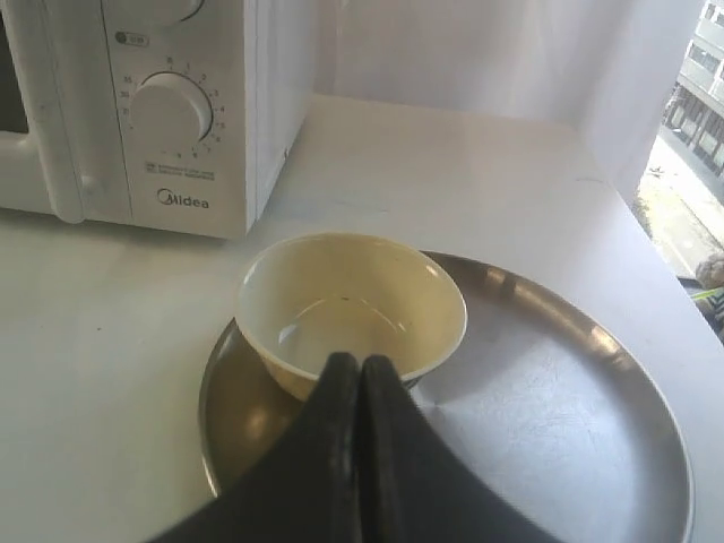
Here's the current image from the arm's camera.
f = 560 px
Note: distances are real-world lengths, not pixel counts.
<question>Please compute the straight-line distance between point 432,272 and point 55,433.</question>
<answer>Approximately 214 millimeters.</answer>
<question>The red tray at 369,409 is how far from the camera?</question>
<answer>Not in frame.</answer>
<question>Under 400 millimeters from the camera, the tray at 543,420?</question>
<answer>Yes.</answer>
